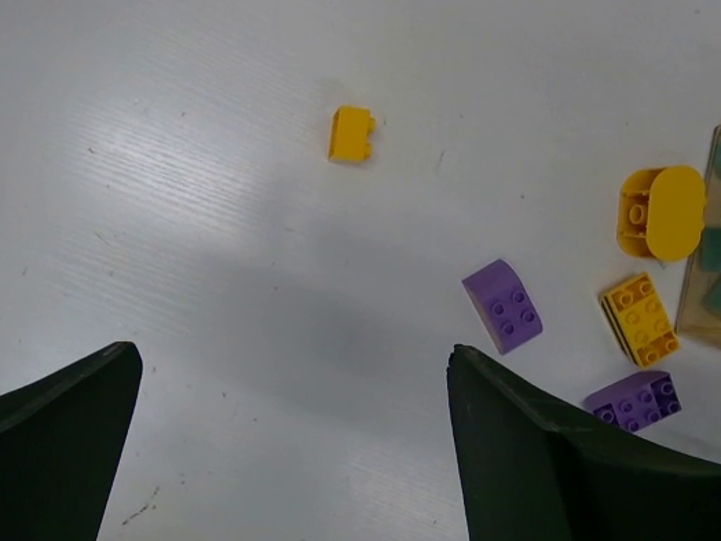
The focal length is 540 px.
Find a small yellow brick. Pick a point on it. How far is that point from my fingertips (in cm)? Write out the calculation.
Where the fingertips would meet: pixel (282, 357), depth ~ 14.9 cm
Small yellow brick: pixel (351, 136), depth ~ 33.1 cm
Forward = object depth - fingertip depth = 33.1 - 14.9 = 18.2 cm
Right of the fingertips ~ 3.5 cm
Down from the fingertips ~ -11.5 cm
Distance = sqrt(forward**2 + right**2 + down**2) = sqrt(18.2**2 + 3.5**2 + (-11.5)**2) = 21.8 cm
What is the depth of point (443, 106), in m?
0.360
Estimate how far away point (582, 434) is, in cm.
8.3
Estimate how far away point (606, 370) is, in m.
0.400
